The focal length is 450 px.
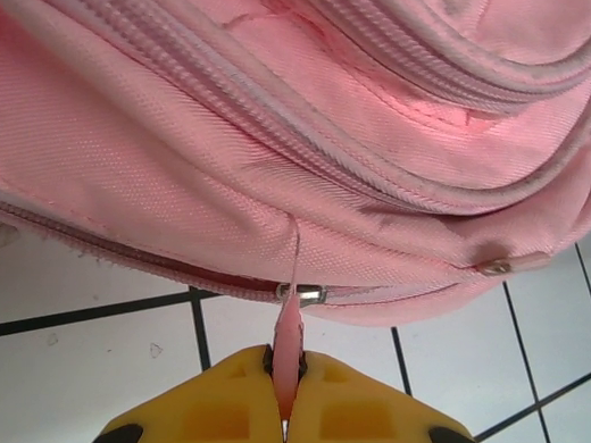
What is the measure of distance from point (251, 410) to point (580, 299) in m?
0.333

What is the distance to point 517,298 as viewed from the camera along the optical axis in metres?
0.288

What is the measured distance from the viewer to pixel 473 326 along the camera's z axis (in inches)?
10.20

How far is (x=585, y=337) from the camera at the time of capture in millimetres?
319

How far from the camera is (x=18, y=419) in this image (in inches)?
5.33

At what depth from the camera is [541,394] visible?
27.7cm

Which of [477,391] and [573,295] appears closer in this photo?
[477,391]

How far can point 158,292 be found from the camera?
0.168 metres

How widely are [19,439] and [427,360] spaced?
18.2cm

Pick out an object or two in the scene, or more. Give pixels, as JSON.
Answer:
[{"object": "metal slider", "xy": [302, 294]}, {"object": "backpack", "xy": [288, 110]}]

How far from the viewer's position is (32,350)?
141 mm

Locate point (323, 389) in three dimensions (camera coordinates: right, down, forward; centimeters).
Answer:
(0.5, 2.8, 7.5)

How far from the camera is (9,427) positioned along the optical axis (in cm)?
13.4

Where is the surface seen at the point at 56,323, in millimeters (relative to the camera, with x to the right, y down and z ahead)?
(-80, 34, 147)

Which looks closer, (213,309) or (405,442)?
(405,442)

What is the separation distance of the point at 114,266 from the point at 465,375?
0.626 feet

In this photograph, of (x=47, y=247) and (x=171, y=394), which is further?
(x=47, y=247)
